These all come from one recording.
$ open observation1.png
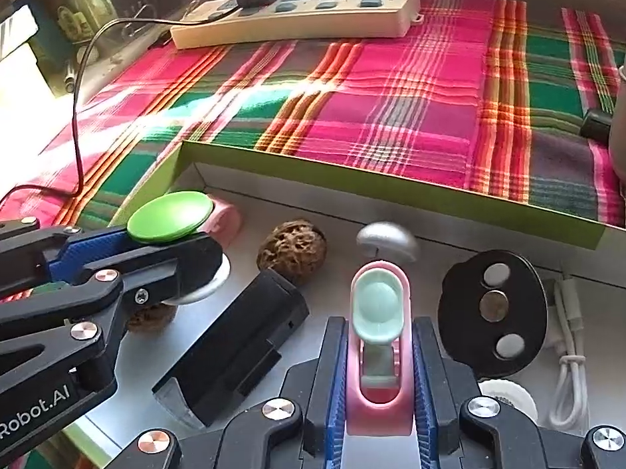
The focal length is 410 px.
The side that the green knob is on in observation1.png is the left.
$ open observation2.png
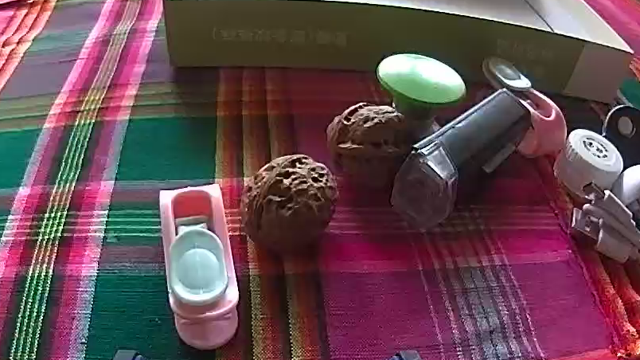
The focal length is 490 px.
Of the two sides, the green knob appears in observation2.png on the right.
